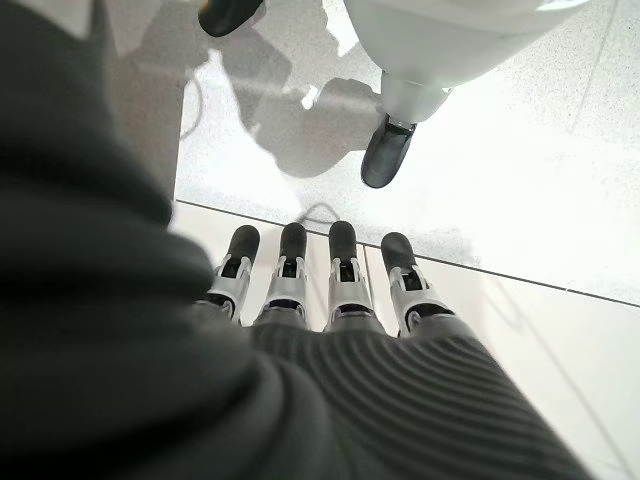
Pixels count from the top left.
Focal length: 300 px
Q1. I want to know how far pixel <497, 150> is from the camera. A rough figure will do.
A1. 0.49 m

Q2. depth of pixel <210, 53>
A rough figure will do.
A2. 0.54 m

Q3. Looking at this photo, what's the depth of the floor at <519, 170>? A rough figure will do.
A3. 0.49 m

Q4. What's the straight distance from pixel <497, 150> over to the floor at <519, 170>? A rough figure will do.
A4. 0.05 m

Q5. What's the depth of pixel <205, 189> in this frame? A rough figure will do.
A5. 0.59 m

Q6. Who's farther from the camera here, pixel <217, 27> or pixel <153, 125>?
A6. pixel <153, 125>

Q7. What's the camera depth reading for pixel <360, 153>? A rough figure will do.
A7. 0.53 m

